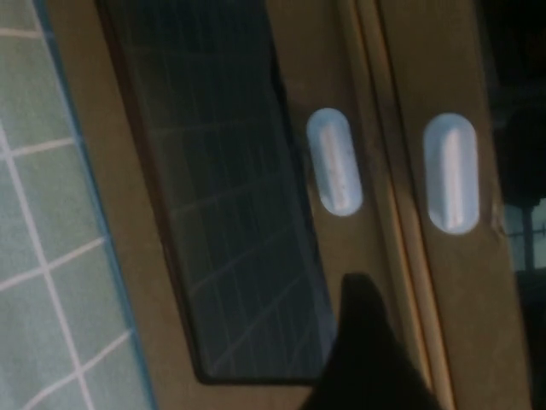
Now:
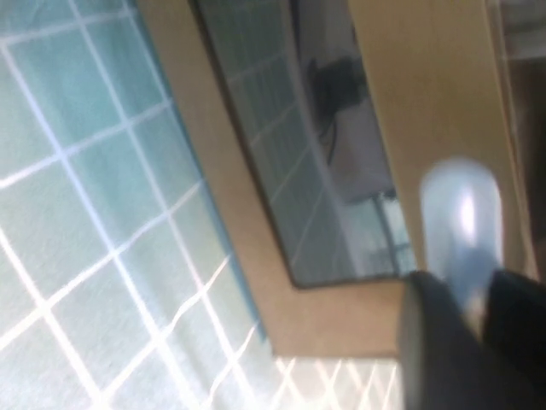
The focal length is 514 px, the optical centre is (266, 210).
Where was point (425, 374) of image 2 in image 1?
on the gripper
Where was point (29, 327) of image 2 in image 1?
out of view
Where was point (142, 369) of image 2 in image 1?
out of view
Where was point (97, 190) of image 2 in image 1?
out of view
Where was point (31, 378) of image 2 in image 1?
out of view
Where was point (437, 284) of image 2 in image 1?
on the gripper
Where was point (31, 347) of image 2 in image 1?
out of view
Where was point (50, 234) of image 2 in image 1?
out of view
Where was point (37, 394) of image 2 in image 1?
out of view
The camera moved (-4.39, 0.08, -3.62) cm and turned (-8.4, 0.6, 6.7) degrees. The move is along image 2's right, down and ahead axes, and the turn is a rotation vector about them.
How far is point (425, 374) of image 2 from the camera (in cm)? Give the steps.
Match in image 1: it moves with the camera, so can't triangulate
Depth by eye ≈ 7.4 cm
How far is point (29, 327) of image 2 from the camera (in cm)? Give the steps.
Match in image 1: out of view, so can't triangulate
Depth by eye ≈ 20.2 cm
